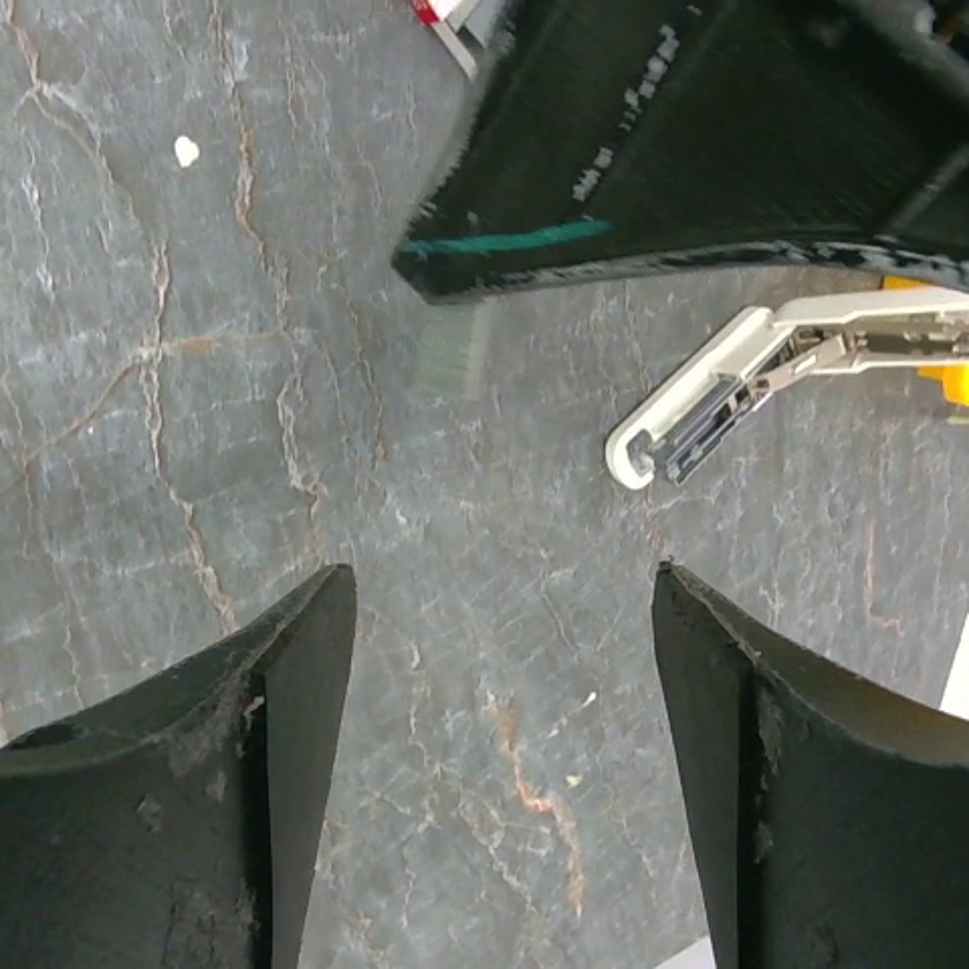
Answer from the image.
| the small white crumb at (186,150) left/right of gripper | left |
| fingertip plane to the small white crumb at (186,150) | 130 millimeters |
